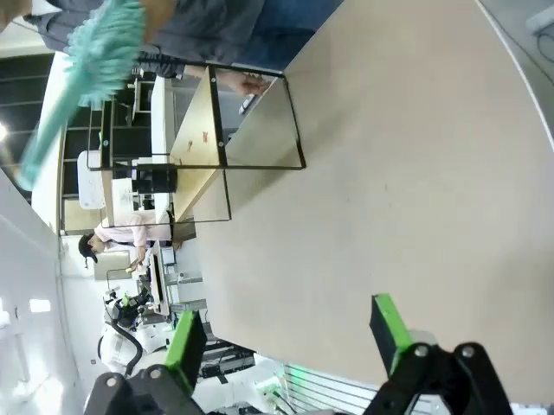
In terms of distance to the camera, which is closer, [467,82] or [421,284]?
[467,82]

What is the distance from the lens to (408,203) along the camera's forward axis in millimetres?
399

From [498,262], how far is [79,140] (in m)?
5.074

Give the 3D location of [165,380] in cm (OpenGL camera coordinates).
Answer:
(-3.3, -5.2, -8.7)

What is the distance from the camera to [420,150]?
1.212 ft

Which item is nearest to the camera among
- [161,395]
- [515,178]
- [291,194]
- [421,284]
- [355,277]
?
[161,395]

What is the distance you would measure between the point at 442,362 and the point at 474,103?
1.022 ft

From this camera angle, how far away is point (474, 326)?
11.85 inches

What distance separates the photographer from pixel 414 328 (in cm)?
39.5

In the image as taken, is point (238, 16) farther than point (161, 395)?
Yes

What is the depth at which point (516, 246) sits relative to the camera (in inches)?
9.95

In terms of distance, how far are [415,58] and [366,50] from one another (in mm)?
108

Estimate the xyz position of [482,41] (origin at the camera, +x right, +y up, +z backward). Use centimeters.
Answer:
(23.3, 19.4, -25.1)

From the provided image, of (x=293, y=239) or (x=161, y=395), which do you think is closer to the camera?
(x=161, y=395)

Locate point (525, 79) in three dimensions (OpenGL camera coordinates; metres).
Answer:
(0.252, 0.135, -0.214)

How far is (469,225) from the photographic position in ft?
1.016

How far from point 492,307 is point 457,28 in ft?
1.057

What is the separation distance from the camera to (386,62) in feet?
1.307

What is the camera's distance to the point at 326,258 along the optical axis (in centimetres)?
59.9

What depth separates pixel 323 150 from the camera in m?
0.585

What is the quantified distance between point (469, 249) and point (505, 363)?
0.470 feet

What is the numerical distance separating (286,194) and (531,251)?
56.5 centimetres

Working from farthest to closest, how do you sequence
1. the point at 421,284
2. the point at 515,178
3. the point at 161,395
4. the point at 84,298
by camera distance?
the point at 84,298 > the point at 421,284 > the point at 515,178 > the point at 161,395
